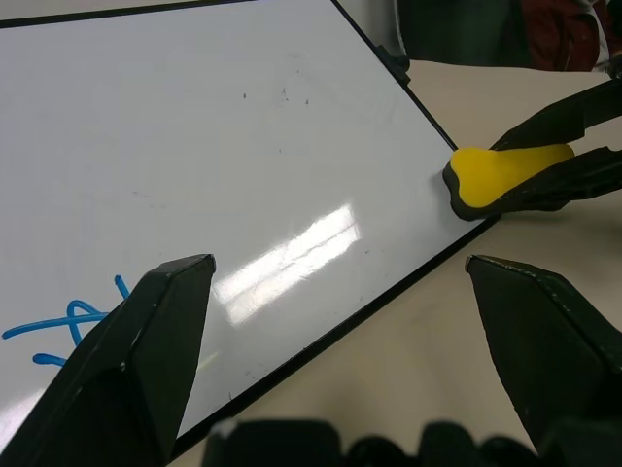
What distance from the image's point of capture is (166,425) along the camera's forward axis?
71mm

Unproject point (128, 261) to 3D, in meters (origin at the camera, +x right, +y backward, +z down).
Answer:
(-0.068, -0.143, 0.010)

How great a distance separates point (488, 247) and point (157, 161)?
175 mm

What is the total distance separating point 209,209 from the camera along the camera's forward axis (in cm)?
16.3

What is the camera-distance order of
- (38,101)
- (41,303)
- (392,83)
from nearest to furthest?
(41,303), (38,101), (392,83)

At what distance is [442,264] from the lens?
0.204m

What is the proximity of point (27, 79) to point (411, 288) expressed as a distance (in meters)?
0.194

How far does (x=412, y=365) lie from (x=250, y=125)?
133 mm

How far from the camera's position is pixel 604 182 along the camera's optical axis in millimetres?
179

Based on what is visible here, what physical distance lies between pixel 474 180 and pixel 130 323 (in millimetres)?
194

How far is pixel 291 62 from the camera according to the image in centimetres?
22.0

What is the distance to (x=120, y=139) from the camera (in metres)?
0.163

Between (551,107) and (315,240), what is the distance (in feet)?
0.469

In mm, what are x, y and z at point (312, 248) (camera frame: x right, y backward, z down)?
(1, -173, 6)

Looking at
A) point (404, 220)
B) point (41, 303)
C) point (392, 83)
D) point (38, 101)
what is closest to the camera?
point (41, 303)

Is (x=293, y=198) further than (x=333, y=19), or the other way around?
(x=333, y=19)

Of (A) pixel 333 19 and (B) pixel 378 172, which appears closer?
(B) pixel 378 172

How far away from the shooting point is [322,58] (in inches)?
9.07

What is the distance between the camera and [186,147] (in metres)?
0.172

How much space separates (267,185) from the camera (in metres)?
0.178

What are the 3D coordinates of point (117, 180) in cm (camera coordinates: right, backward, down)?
(-7.8, -15.5, -2.2)

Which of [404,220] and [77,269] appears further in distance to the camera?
[404,220]

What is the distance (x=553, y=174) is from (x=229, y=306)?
6.43 inches
